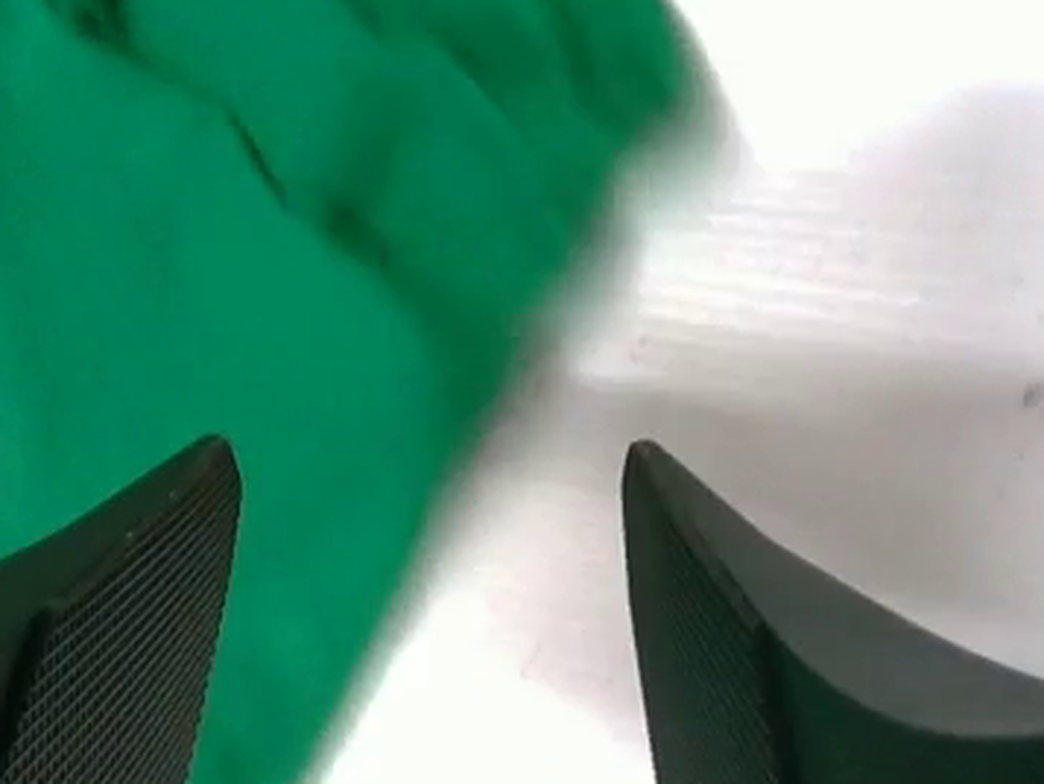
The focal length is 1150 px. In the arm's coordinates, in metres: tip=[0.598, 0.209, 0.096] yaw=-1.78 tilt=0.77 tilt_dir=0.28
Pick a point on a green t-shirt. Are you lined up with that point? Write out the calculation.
Green t-shirt: at (124, 138)
Going straight down, the gripper lands at: (604, 342)
Gap right in the image ≈ -0.106 m
Gap up in the image ≈ 0.035 m
Image right, in the arm's axes = (cos(yaw), sin(yaw)) = (cos(-1.78), sin(-1.78)) = (-0.208, -0.978)
Image up, in the arm's axes = (-sin(yaw), cos(yaw)) = (0.978, -0.208)
Move = gap right · image right + gap up · image up = -0.106 · (-0.208, -0.978) + 0.035 · (0.978, -0.208) = (0.056, 0.096) m
Goal = tip + move = (0.598, 0.209) + (0.056, 0.096) = (0.654, 0.305) m
Distance to move = √(0.056² + 0.096²) = 0.111 m
Lined up (within 0.02 m)? 0.111 ≥ 0.02, so no
